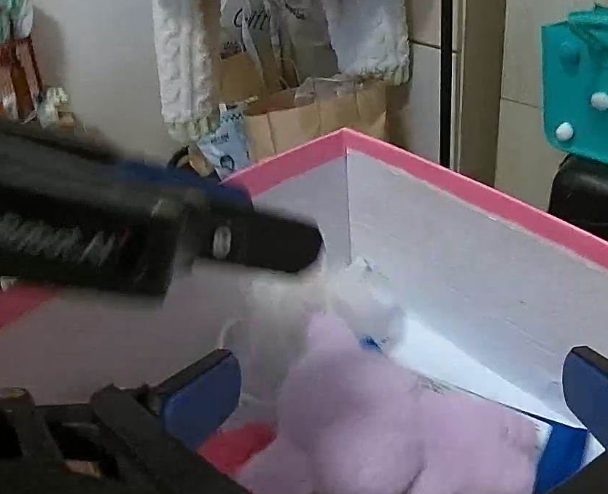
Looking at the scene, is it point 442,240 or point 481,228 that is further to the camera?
point 442,240

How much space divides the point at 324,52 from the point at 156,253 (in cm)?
140.3

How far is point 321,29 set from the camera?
133.8cm

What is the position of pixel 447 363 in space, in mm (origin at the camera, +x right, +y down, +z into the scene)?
(77, 64, 284)

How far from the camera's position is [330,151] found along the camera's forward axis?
0.288 metres

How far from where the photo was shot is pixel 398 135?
1.374 meters

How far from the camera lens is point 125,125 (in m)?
1.536

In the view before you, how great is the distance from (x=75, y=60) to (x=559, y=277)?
1472mm

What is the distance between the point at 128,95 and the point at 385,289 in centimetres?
138.9

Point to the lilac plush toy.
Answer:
(377, 428)

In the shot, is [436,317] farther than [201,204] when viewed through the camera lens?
Yes

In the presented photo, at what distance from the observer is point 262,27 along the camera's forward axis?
4.854 ft

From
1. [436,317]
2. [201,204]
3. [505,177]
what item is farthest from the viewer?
[505,177]

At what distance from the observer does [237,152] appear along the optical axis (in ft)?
4.361

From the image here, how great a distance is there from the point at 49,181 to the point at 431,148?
129.9 cm

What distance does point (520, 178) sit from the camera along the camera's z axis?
1017 millimetres

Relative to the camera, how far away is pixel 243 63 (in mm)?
1466

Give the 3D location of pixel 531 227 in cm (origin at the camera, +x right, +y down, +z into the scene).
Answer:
(9.7, -0.8, 21.9)

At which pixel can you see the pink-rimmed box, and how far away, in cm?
(522, 221), 22.1 cm
